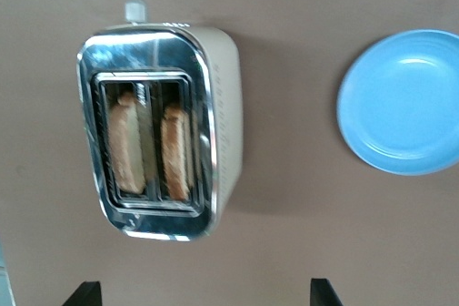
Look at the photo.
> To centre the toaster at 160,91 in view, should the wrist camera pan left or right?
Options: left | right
left
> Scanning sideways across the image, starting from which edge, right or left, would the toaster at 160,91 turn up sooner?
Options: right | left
left
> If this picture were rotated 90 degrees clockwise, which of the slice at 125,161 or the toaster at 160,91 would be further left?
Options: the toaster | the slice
the slice
